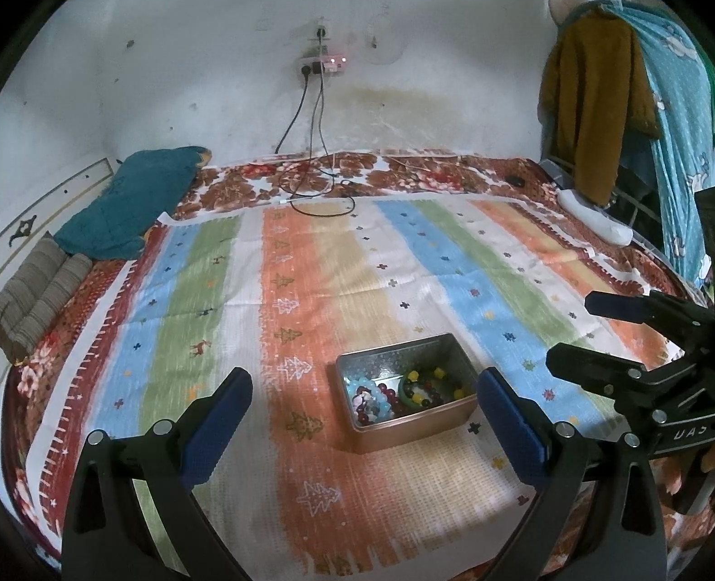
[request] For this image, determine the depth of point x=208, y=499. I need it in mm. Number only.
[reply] 192
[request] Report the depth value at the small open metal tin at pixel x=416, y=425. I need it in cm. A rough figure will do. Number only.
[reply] 24
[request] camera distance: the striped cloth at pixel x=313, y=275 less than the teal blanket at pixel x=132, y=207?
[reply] Yes
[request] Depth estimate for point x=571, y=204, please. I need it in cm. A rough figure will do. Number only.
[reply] 88
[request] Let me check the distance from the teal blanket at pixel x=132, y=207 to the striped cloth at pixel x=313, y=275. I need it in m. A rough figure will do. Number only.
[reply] 0.62
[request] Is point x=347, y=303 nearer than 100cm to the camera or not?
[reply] Yes
